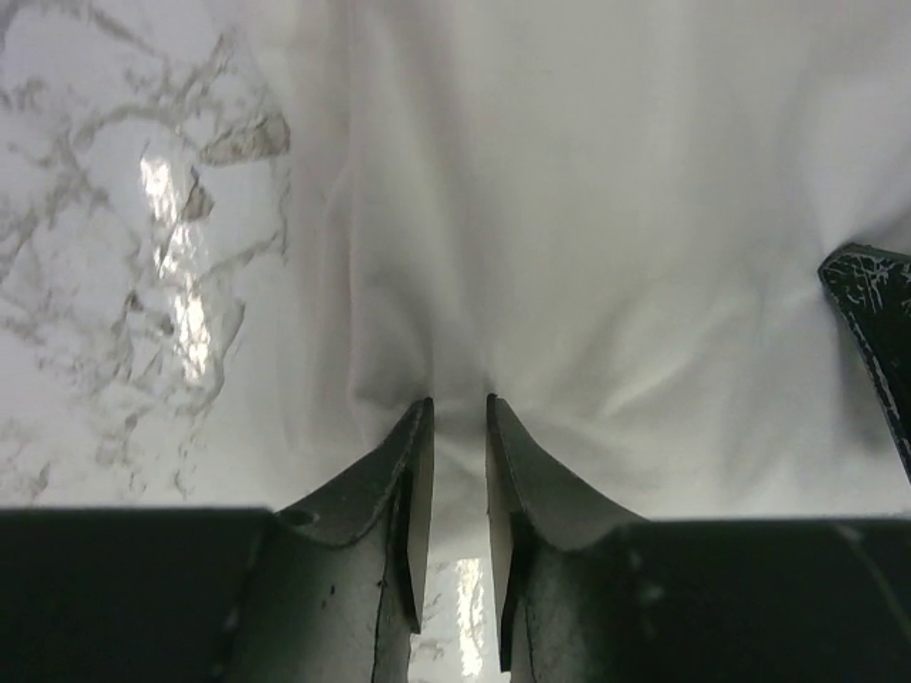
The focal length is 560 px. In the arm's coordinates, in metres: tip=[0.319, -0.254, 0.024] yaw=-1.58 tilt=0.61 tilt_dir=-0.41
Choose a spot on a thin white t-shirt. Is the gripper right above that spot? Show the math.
Thin white t-shirt: pixel (598, 215)
Where the gripper would land: (449, 399)
Error right in the picture ≈ 0.043 m
Error up in the picture ≈ 0.049 m
Picture right, in the arm's axes = (cos(yaw), sin(yaw)) = (cos(-1.58), sin(-1.58)) = (-0.009, -1.000)
Picture up, in the arm's axes = (-sin(yaw), cos(yaw)) = (1.000, -0.009)
Move = error right × picture right + error up × picture up = 0.043 × (-0.009, -1.000) + 0.049 × (1.000, -0.009) = (0.049, -0.043) m
Goal = tip + move = (0.319, -0.254) + (0.049, -0.043) = (0.368, -0.297) m
Distance to move = √(0.049² + (-0.043)²) = 0.065 m
Lined up (within 0.02 m)? 0.065 ≥ 0.02, so no
